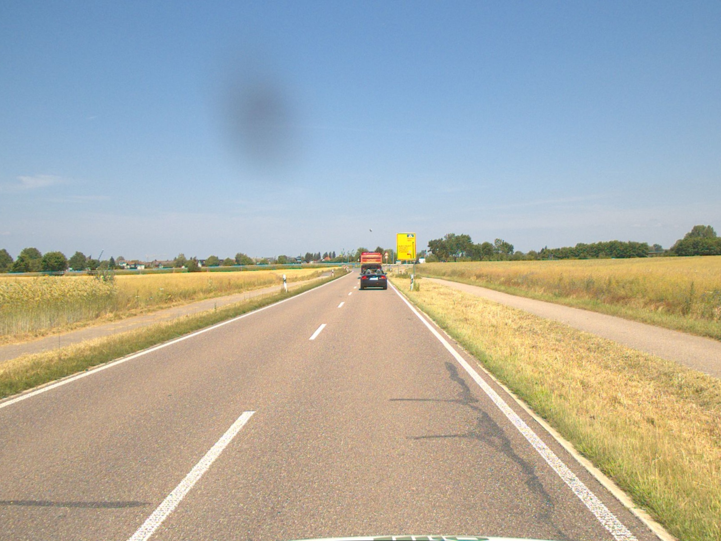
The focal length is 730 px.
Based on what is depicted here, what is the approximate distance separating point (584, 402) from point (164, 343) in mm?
9701

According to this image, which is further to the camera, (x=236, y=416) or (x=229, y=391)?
(x=229, y=391)

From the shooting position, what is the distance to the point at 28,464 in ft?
19.4

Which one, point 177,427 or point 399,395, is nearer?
point 177,427

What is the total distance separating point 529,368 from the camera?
1049cm

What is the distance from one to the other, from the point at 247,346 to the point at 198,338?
2.43 metres

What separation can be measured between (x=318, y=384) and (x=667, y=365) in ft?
20.0

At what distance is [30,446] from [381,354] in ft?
23.0

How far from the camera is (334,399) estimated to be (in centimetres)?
837

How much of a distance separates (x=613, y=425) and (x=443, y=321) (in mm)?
12530

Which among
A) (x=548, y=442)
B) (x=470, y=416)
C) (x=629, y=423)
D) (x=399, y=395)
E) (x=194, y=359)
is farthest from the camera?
(x=194, y=359)

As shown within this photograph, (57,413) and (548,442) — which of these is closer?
(548,442)

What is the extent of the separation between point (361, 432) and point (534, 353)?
6709 mm

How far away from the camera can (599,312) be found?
25.0 meters

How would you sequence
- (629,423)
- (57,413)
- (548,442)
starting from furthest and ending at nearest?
(57,413) > (629,423) > (548,442)

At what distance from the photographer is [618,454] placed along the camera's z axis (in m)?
5.71

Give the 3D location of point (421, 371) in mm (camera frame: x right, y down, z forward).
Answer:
(898, 1411, 10680)

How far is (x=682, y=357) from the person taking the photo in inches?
516

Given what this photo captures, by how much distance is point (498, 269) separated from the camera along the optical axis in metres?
67.2

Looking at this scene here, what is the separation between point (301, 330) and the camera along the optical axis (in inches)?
692

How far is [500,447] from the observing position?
621 cm

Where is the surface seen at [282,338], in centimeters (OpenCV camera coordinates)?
(-166, 138, 1572)

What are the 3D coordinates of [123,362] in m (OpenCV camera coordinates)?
(-3.94, 1.45, 12.31)
